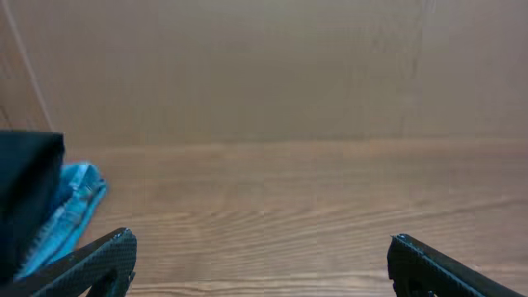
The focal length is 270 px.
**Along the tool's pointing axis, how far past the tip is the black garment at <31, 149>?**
Roughly 0.20 m.

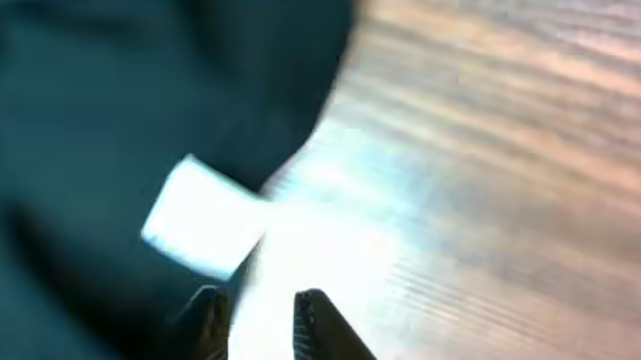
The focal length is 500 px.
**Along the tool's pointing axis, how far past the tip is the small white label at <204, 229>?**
Roughly 0.09 m.

